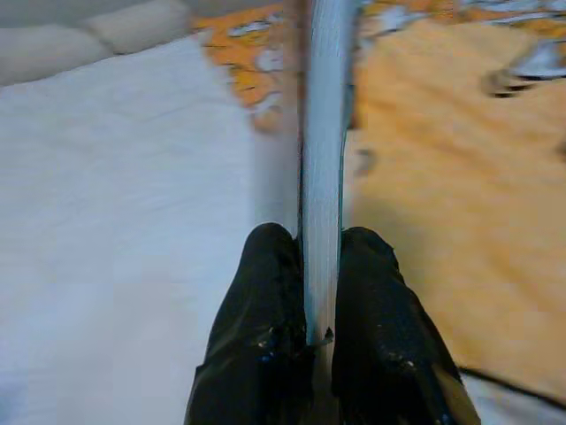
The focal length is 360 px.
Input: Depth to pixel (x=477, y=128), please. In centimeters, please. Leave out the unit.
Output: 37.1
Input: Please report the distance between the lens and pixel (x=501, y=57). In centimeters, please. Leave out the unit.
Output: 43.4
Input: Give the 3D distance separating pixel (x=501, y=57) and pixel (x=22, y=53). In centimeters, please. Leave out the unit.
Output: 108.6
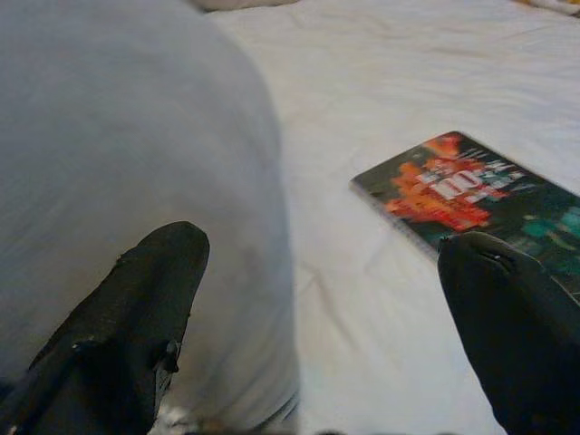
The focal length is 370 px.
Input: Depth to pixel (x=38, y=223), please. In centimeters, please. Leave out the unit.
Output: 12.8
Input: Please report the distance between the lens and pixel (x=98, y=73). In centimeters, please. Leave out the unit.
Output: 17.0
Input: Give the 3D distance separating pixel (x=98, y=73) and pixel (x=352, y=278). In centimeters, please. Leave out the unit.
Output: 22.4
